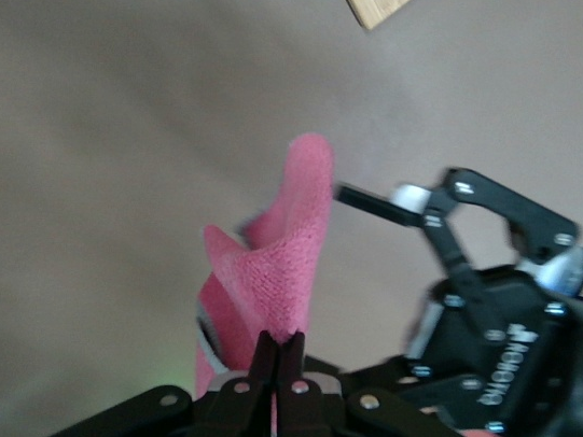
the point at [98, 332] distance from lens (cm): 56
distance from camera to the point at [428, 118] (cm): 51
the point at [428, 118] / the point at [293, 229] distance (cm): 42
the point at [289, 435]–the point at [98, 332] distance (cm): 54
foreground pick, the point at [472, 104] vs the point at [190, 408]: point at [190, 408]
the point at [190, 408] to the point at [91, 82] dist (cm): 38
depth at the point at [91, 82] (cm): 41
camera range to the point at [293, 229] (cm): 15
